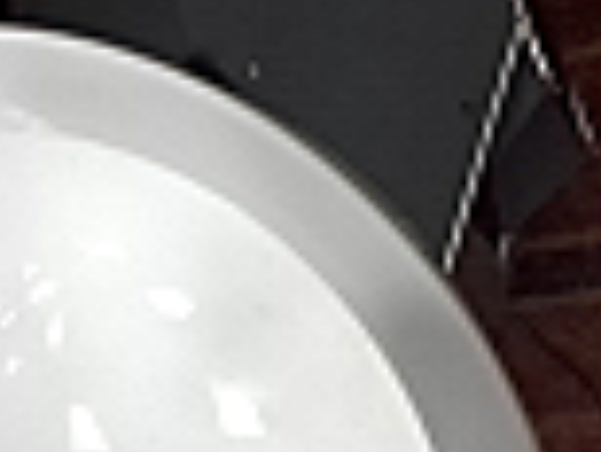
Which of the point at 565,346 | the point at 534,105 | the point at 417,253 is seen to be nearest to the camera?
the point at 417,253

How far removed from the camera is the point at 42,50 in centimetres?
14.5

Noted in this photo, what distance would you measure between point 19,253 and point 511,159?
0.34 m

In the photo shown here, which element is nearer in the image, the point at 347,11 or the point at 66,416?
the point at 66,416

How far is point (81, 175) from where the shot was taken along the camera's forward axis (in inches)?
6.20

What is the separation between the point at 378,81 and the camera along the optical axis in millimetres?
440

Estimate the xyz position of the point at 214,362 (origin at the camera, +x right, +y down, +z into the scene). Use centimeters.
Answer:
(-1.9, 3.1, 16.1)

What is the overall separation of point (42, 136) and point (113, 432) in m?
0.07

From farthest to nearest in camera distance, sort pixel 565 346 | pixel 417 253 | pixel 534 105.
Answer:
pixel 565 346 > pixel 534 105 > pixel 417 253

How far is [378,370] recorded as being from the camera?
0.15 metres

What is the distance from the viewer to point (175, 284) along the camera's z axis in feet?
0.53

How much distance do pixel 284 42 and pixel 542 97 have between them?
172mm

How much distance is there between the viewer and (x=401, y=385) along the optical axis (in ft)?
0.48

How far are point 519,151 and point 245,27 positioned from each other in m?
0.20

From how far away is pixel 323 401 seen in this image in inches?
6.03

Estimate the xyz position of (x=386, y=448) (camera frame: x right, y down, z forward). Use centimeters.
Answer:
(1.8, 4.7, 15.1)

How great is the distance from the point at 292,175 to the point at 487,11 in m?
0.32

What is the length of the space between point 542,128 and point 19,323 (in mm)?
353

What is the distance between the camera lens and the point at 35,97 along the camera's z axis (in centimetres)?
15.0

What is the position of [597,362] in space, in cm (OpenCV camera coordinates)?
(28.0, 12.9, 65.2)

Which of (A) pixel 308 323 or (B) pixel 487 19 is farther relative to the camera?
(B) pixel 487 19

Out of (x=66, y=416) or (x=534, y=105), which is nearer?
(x=66, y=416)

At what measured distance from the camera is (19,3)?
0.64 metres
